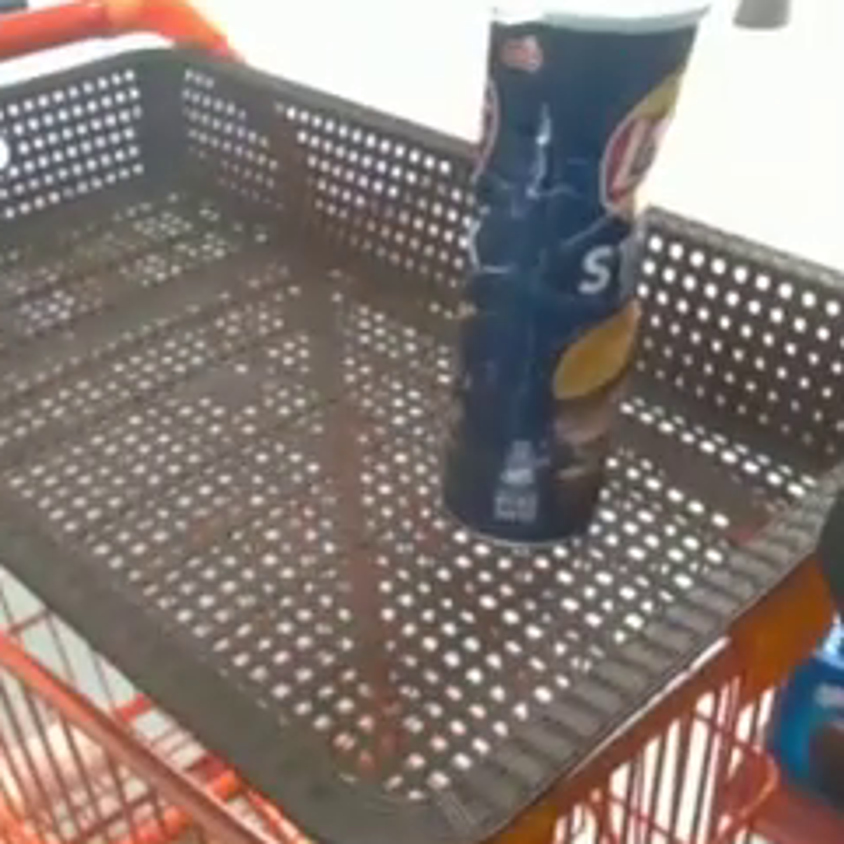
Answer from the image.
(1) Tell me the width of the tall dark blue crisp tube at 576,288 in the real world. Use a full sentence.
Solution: To grasp the tall dark blue crisp tube at 576,288, the gripper must open about 5.4 cm.
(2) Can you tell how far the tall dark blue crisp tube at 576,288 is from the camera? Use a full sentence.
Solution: The tall dark blue crisp tube at 576,288 appears at a camera distance of 38.0 cm.
